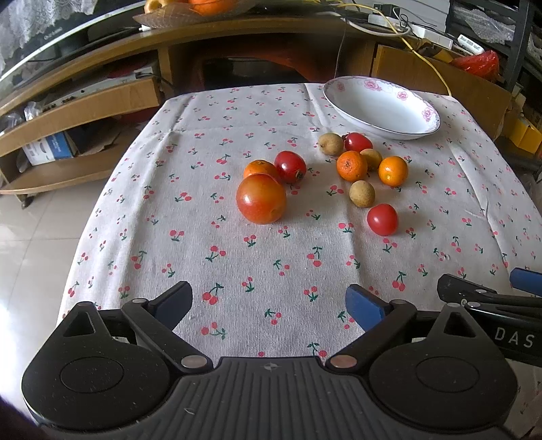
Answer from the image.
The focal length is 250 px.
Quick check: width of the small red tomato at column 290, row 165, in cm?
Approximately 2.9 cm.

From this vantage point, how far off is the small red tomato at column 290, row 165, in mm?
Approximately 243 mm.

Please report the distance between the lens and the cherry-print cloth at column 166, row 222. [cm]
Approximately 23.4 cm.

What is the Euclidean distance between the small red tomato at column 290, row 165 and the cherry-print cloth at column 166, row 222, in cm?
Approximately 13.6 cm.

